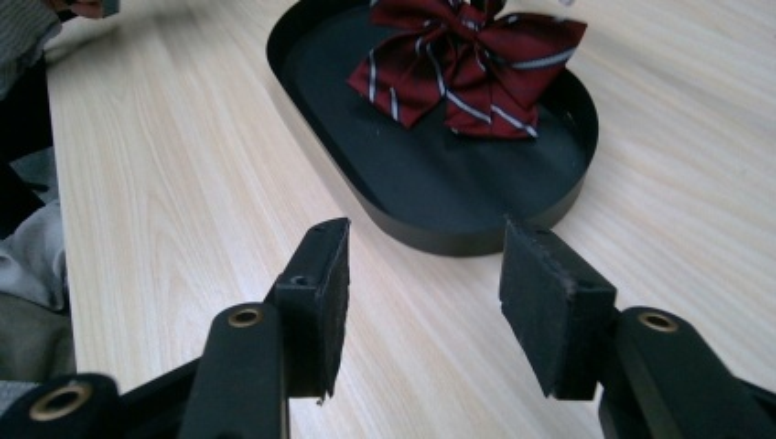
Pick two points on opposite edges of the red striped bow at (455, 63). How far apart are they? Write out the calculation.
Physical size ≈ 12.7 cm
Edges: (370, 52), (555, 78)
Apparent size = sqrt((555 - 370)^2 + (78 - 52)^2) = 187 px
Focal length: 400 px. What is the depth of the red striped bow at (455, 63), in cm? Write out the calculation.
Distance from the camera = focal length * physical size / apparent size = 400 * 12.7 / 187 = 27.2 cm
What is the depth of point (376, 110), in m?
0.303
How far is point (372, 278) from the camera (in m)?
0.233
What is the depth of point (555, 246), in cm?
8.5
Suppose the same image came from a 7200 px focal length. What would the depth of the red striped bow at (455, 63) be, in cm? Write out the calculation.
Distance from the camera = focal length * physical size / apparent size = 7200 * 12.7 / 187 = 489.0 cm
